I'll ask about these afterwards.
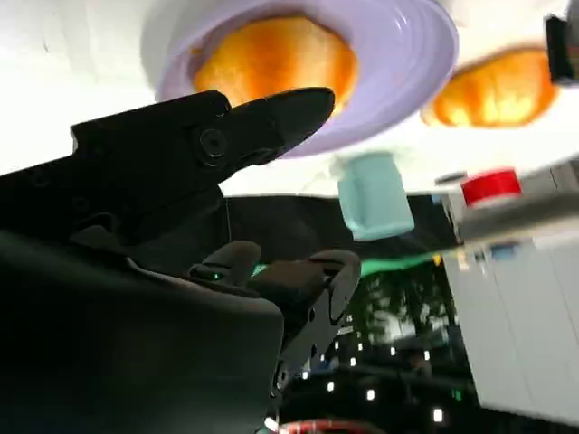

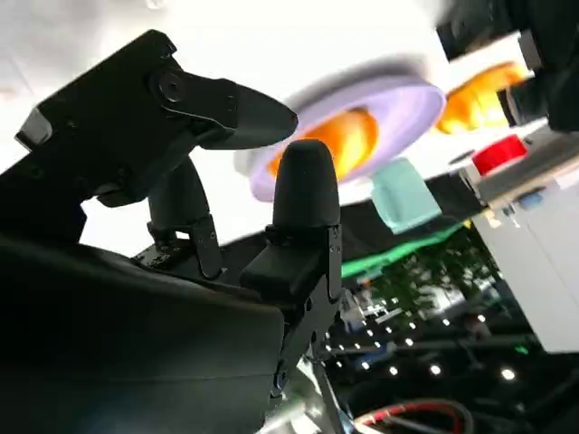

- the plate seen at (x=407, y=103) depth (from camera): 0.3 metres
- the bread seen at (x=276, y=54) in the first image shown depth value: 0.2 metres
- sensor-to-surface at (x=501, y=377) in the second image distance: 3.7 metres
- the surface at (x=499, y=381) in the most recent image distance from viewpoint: 3.7 metres
